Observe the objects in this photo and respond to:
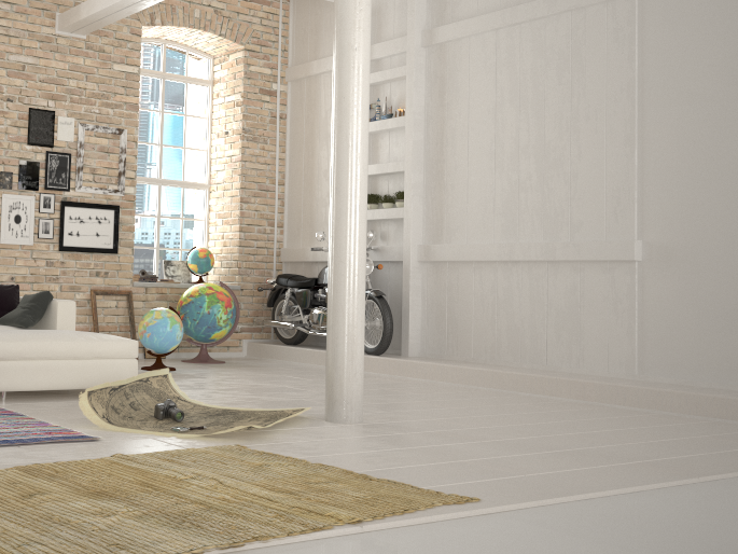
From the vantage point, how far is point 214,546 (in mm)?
3055

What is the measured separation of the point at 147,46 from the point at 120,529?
29.7ft

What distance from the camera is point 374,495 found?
4018 millimetres

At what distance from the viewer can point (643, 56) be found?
28.0 feet

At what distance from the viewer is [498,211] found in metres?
9.55

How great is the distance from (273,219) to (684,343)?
5142mm

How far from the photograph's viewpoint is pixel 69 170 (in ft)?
32.1

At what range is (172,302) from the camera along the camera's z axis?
10.7 meters

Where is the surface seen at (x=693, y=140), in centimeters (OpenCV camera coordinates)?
(252, -110, 822)

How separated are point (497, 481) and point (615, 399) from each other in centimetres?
369

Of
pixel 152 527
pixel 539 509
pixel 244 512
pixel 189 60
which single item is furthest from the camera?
pixel 189 60

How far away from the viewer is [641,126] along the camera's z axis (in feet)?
28.0

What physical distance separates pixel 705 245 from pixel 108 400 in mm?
4922

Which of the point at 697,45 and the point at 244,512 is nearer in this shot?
the point at 244,512

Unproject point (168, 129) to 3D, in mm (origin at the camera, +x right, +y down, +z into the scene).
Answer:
(-2418, -1793, 11471)

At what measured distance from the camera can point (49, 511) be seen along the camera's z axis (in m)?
3.32

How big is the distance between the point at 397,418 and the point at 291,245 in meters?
5.53

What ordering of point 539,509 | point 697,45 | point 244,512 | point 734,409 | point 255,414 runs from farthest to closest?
point 697,45 > point 734,409 > point 255,414 > point 539,509 > point 244,512

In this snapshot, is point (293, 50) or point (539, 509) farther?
point (293, 50)

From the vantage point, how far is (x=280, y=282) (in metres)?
11.1

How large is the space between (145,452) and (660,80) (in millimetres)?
5665

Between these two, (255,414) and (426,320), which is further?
(426,320)

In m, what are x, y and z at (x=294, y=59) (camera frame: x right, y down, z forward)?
(-0.90, -2.68, 11.83)
